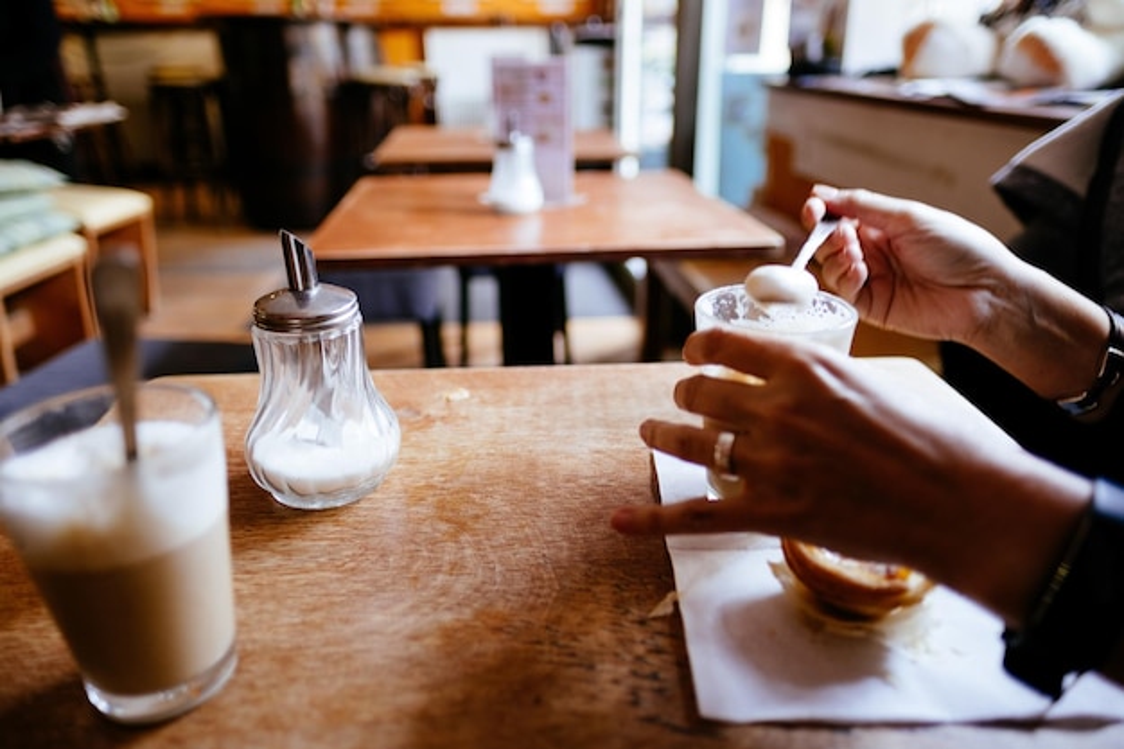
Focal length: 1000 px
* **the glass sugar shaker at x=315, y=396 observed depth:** 0.58 metres.
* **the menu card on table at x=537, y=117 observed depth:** 1.41 metres.
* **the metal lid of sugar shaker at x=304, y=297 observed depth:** 0.54 metres.
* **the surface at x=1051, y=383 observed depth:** 0.72 metres.
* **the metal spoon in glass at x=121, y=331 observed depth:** 0.37 metres.
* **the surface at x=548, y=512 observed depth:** 0.56 metres.
